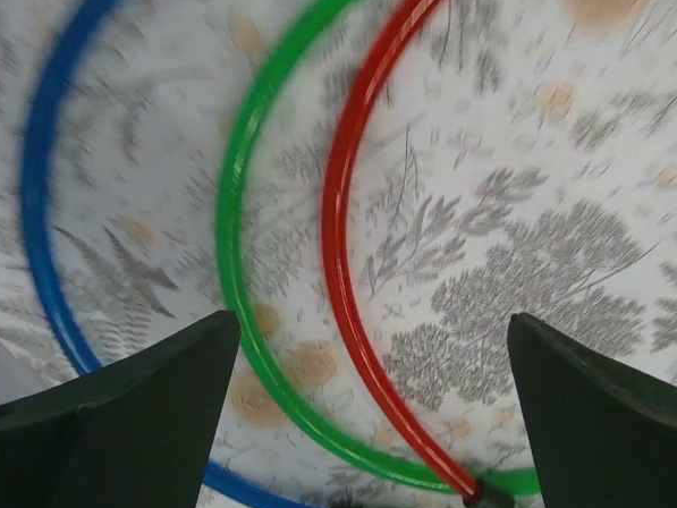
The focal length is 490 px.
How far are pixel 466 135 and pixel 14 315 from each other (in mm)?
277

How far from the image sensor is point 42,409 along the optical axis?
77mm

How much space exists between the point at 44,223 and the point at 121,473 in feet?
0.745

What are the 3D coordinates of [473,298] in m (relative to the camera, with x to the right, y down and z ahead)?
(0.073, 0.024, 0.256)

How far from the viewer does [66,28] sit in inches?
8.91

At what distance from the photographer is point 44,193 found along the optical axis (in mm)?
264

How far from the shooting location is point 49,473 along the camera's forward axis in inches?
2.64

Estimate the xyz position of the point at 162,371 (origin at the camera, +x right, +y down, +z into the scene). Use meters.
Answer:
(-0.034, 0.023, 0.099)

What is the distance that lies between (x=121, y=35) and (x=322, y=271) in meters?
0.145

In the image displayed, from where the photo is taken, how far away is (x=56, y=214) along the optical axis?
0.270m

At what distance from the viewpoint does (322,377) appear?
28.9 centimetres

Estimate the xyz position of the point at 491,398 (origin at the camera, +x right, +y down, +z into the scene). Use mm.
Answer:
(90, 85, 280)

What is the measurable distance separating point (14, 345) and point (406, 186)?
0.256 meters

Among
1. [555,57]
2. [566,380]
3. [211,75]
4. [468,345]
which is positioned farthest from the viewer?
[468,345]

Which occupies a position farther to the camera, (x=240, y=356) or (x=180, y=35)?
(x=240, y=356)

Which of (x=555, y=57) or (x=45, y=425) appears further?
(x=555, y=57)

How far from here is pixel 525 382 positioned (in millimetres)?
128

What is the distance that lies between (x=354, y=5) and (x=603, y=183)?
0.142m

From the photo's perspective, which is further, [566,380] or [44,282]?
[44,282]

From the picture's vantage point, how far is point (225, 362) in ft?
0.463

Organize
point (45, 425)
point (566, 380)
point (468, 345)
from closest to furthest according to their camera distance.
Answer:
point (45, 425), point (566, 380), point (468, 345)

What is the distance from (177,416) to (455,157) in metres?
0.172

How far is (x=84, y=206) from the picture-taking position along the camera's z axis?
0.266 metres
